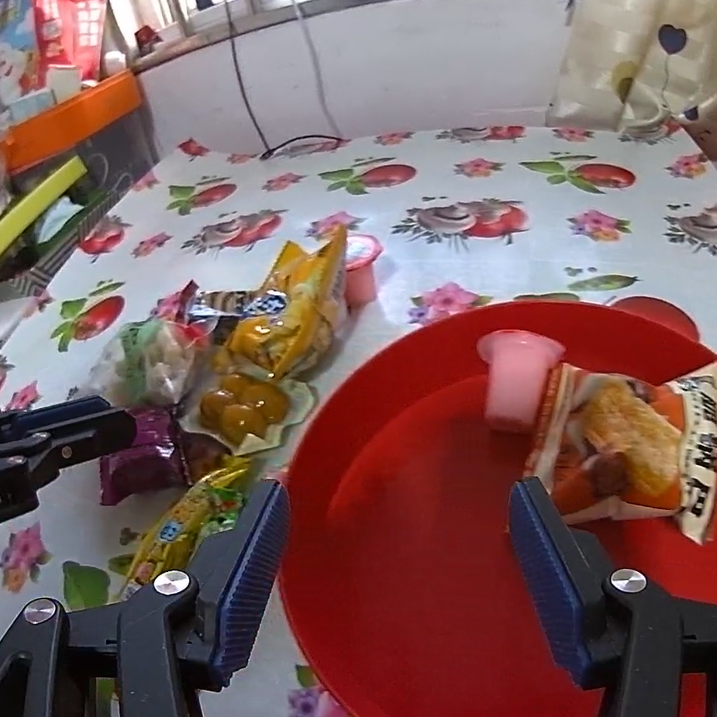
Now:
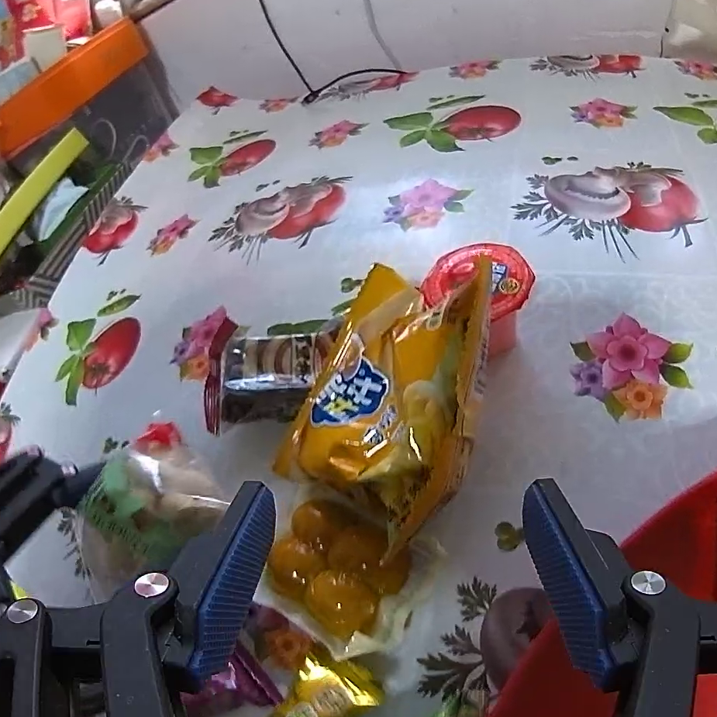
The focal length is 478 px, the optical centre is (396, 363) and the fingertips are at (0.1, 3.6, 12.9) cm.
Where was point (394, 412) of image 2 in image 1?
[287, 310]
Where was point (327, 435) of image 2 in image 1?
[247, 323]
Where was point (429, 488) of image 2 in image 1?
[297, 340]
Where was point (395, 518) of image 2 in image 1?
[280, 361]
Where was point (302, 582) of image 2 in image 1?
[219, 411]
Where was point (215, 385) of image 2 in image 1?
[181, 317]
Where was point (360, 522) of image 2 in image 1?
[261, 380]
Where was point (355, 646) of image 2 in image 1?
[248, 445]
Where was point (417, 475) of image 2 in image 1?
[292, 334]
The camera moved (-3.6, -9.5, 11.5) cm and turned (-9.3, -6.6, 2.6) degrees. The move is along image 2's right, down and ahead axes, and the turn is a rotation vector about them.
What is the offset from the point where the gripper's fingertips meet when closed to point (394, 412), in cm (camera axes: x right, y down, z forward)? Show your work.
In image 1: (287, 310)
Lens distortion: small
With the camera's turn undone = (287, 310) rotated by (9.3, 6.6, -2.6) degrees = (337, 235)
Shift in y = 235 - 412 = -177 px
Pixels from centre = 235 - 363 = -128 px
Depth = (focal length × move down - pixels from centre × move ahead) / shift = (478 × (-9.5) - (-128) × 11.5) / (-177) = (-4541 - (-1472)) / (-177) = -3069 / (-177) = 17.3 cm
Right of the camera = (x - centre x) × depth / focal length = (394 - 396) × 17.3 / 478 = -0.1 cm
Down from the camera = (y - centre y) × depth / focal length = (412 - 363) × 17.3 / 478 = 1.8 cm
Offset = (right, down, depth) - fingertips = (-0.1, 1.8, 17.3) - (0.1, 3.6, 12.9) = (-0.2, -1.8, 4.4) cm
Between the fingers? no
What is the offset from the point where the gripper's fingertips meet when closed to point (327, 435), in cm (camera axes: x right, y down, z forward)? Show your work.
In image 1: (247, 323)
Lens distortion: small
With the camera's turn undone = (247, 323) rotated by (9.3, 6.6, -2.6) degrees = (299, 251)
Shift in y = 251 - 435 = -184 px
Pixels from centre = 251 - 363 = -112 px
Depth = (focal length × move down - pixels from centre × move ahead) / shift = (478 × (-9.5) - (-112) × 11.5) / (-184) = (-4541 - (-1288)) / (-184) = -3253 / (-184) = 17.7 cm
Right of the camera = (x - centre x) × depth / focal length = (327 - 396) × 17.7 / 478 = -2.6 cm
Down from the camera = (y - centre y) × depth / focal length = (435 - 363) × 17.7 / 478 = 2.7 cm
Offset = (right, down, depth) - fingertips = (-2.6, 2.7, 17.7) - (0.1, 3.6, 12.9) = (-2.7, -0.9, 4.8) cm
Between the fingers? no
